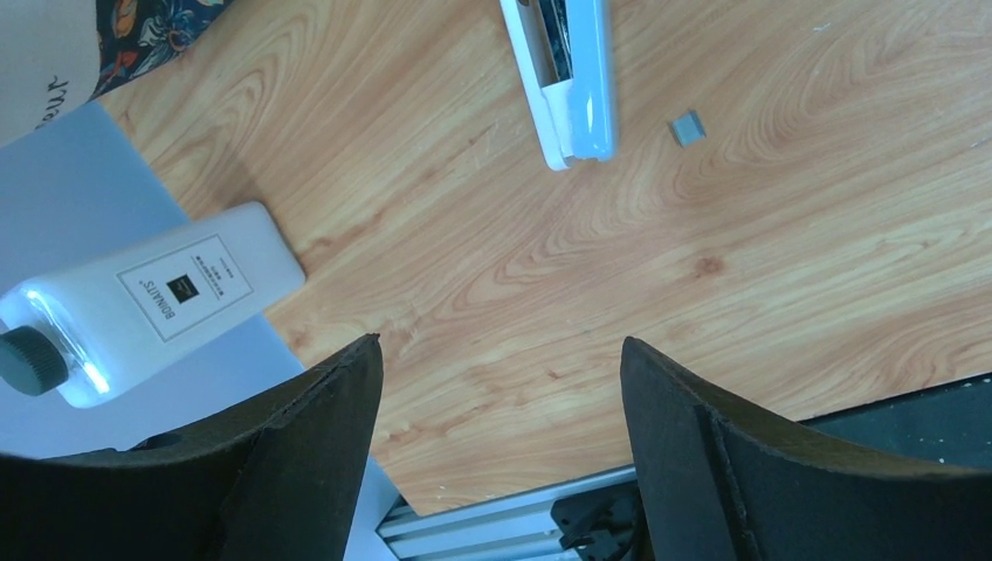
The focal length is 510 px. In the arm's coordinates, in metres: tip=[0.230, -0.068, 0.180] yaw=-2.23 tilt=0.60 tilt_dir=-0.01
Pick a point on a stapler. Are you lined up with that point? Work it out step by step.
Stapler: at (559, 28)
Going straight down, the gripper lands at: (612, 204)
Offset right in the picture ≈ -0.030 m
Offset up in the picture ≈ 0.091 m
Picture right, in the arm's axes = (cos(yaw), sin(yaw)) = (cos(-2.23), sin(-2.23)) = (-0.612, -0.790)
Picture up, in the arm's axes = (-sin(yaw), cos(yaw)) = (0.790, -0.612)
Move = offset right × picture right + offset up × picture up = -0.030 × (-0.612, -0.790) + 0.091 × (0.790, -0.612) = (0.090, -0.032) m
Goal = tip + move = (0.230, -0.068) + (0.090, -0.032) = (0.320, -0.100) m
Distance to move = √(0.090² + (-0.032)²) = 0.096 m
Lined up (within 0.02 m)? 0.096 ≥ 0.02, so no
